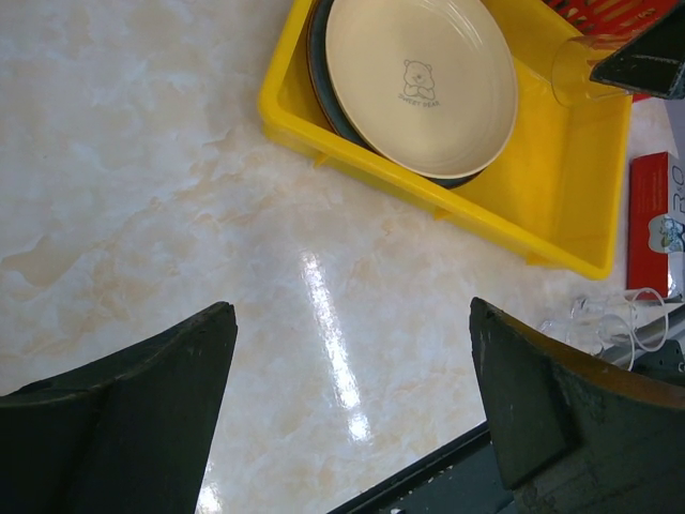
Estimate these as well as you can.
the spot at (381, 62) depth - 37.2 centimeters.
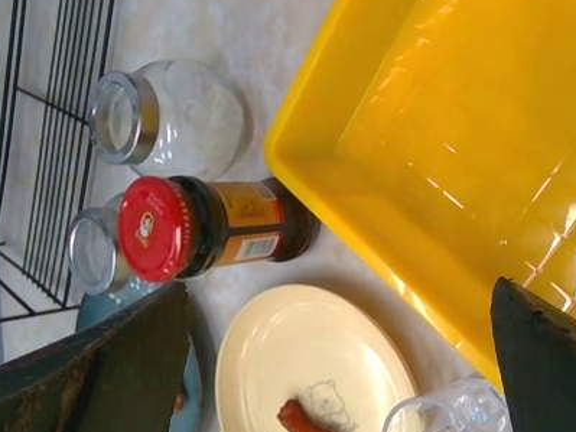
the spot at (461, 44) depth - 35.4 centimeters.
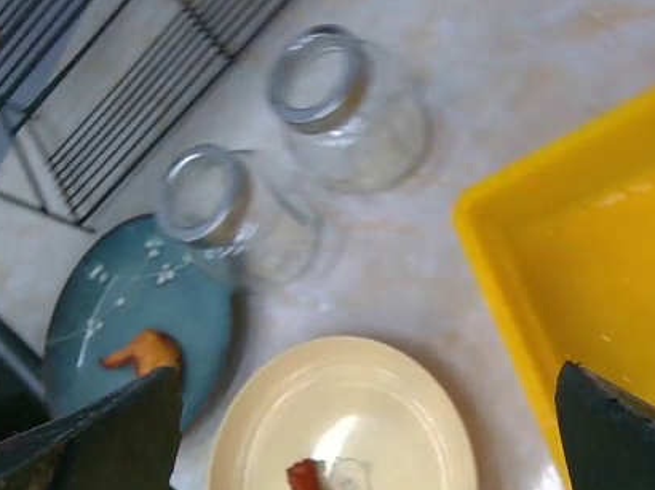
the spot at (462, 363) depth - 40.0 centimeters.
